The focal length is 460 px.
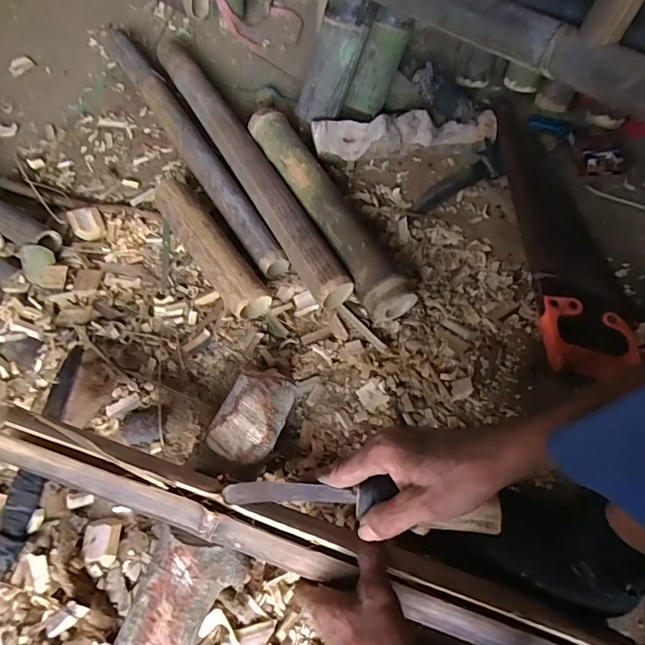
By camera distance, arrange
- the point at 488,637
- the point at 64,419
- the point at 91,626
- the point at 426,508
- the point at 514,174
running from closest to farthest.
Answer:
the point at 426,508 → the point at 488,637 → the point at 91,626 → the point at 64,419 → the point at 514,174

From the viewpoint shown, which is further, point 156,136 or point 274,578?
point 156,136

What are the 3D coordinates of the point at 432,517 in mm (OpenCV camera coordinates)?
(80, 142, 334)

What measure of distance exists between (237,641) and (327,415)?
0.253m

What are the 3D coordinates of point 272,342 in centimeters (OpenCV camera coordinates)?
(-6.8, 2.7, 62.6)

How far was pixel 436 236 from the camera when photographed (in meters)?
0.712

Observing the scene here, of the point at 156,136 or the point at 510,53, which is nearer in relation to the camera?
the point at 510,53

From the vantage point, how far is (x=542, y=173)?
755 mm

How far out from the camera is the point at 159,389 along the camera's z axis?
1.939 feet

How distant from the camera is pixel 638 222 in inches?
28.29

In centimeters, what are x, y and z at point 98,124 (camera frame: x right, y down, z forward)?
(-40.2, -35.6, 82.6)

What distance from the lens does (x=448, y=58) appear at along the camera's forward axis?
3.078 feet

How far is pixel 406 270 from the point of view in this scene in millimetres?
664

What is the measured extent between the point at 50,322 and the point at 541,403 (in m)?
0.662

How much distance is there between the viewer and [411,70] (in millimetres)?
842

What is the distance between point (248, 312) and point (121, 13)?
2.719 feet

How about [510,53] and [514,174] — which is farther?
[514,174]

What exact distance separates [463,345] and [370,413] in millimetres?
161

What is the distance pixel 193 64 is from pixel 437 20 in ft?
1.412

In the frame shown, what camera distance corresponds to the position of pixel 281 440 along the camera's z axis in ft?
1.849

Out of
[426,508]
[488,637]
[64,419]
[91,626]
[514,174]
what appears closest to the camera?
[426,508]

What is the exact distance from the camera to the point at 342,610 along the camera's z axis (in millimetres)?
382

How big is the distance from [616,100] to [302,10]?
70.3 cm
